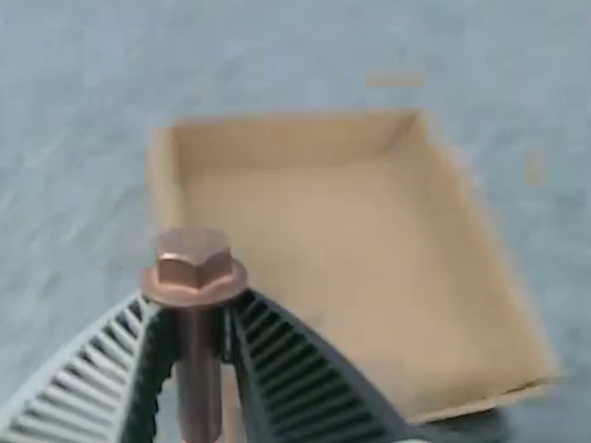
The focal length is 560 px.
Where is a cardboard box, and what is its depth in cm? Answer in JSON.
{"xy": [351, 220], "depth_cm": 29.2}
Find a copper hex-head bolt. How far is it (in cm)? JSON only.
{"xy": [196, 276], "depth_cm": 10.5}
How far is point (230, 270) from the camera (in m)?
0.110
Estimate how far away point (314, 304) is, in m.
0.266
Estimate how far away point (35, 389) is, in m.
0.090
